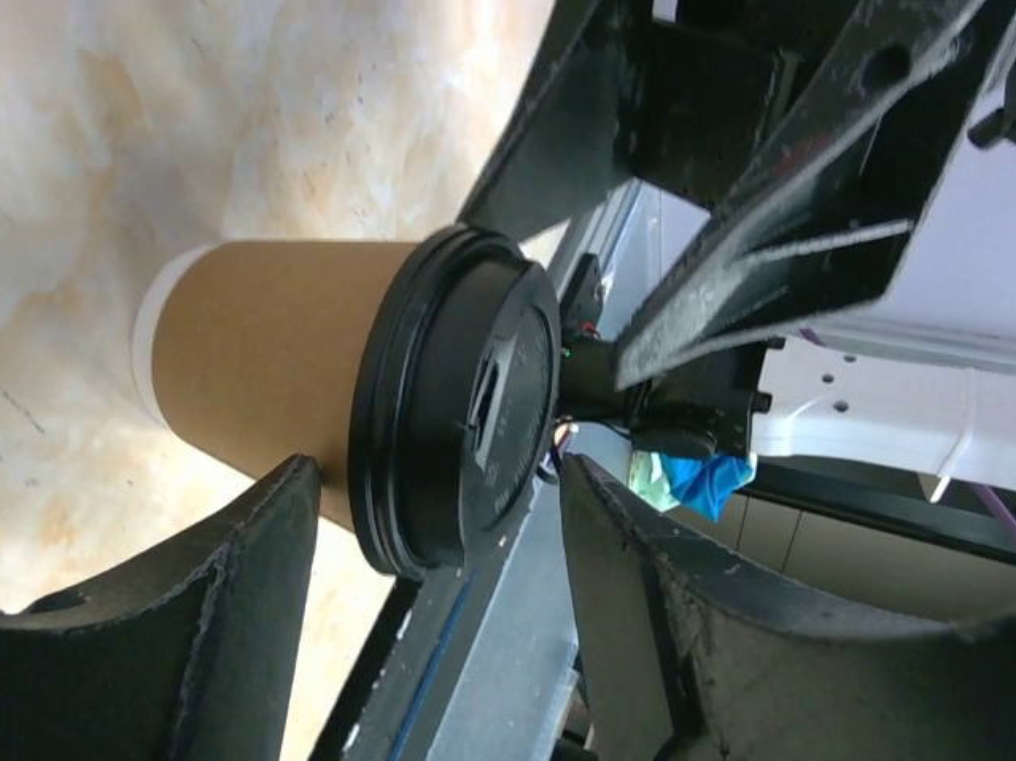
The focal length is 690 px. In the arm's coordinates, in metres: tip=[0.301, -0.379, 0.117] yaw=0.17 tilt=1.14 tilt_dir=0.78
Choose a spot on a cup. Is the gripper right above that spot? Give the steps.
Cup: at (259, 372)
Going straight down, the gripper lands at: (194, 408)
Offset right in the picture ~ -0.006 m, after correcting for the viewing angle (in raw pixels, the point is right of the landing spot)
Offset up in the picture ~ 0.017 m
Picture right, in the arm's axes = (cos(yaw), sin(yaw)) = (cos(0.17), sin(0.17)) = (0.986, 0.169)
Picture up, in the arm's axes = (-sin(yaw), cos(yaw)) = (-0.169, 0.986)
Move = offset right * picture right + offset up * picture up = -0.006 * (0.986, 0.169) + 0.017 * (-0.169, 0.986) = (-0.009, 0.016) m
New position = tip + move = (0.301, -0.379) + (-0.009, 0.016) = (0.292, -0.363) m
Length of the move = sqrt((-0.009)**2 + 0.016**2) = 0.018 m
Lined up (within 0.02 m)? 0.018 < 0.02, so yes
